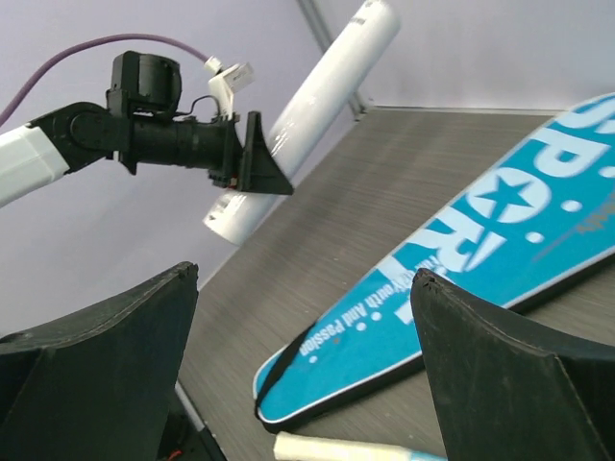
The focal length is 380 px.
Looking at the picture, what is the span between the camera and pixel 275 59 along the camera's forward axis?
0.811 metres

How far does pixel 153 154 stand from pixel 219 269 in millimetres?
387

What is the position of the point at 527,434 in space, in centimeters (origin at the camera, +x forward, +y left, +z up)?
(7.2, -4.2, -3.9)

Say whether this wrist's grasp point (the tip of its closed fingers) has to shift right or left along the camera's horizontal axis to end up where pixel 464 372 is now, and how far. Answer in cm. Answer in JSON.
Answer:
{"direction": "right", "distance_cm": 4.4}

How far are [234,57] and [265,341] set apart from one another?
1.831ft

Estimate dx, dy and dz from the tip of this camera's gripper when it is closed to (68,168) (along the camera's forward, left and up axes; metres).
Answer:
(0.223, 0.237, 0.080)

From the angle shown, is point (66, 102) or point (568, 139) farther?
point (66, 102)

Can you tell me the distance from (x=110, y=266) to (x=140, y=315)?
2.341ft

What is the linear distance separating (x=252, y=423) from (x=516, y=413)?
495 millimetres

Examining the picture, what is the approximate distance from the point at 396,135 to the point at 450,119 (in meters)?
0.109

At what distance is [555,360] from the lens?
6.3 centimetres

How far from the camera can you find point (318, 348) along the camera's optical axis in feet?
1.646

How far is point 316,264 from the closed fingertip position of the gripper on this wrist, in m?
0.497

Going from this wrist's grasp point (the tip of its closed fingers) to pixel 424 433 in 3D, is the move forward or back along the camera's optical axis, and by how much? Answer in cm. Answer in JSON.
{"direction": "forward", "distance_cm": 24.1}

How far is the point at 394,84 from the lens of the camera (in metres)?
0.835

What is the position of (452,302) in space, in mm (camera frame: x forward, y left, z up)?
(108, -41, -21)

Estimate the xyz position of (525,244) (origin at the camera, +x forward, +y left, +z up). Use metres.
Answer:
(0.460, -0.266, -0.018)

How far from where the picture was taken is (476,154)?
24.74 inches

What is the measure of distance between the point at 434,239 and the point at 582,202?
0.181 metres

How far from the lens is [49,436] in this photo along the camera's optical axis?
0.069 metres

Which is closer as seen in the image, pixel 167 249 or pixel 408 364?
pixel 408 364

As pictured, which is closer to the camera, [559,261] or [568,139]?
[559,261]

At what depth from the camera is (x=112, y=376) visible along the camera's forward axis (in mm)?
87

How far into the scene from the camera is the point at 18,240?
62.7 cm

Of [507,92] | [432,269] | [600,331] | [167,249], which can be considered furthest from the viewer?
[167,249]

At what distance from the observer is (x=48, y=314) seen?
0.675m

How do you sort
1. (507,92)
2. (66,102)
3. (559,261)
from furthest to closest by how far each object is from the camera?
(507,92) → (66,102) → (559,261)
